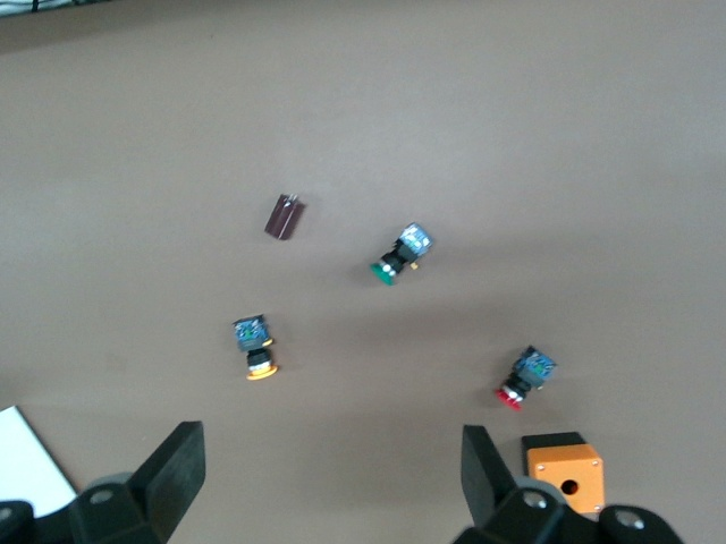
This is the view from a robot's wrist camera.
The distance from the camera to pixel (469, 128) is 52.5cm.
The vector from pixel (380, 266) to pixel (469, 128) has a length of 19.7cm.
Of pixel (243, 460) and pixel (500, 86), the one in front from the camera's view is pixel (500, 86).
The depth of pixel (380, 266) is 53.4cm.
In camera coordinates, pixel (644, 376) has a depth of 55.9cm.
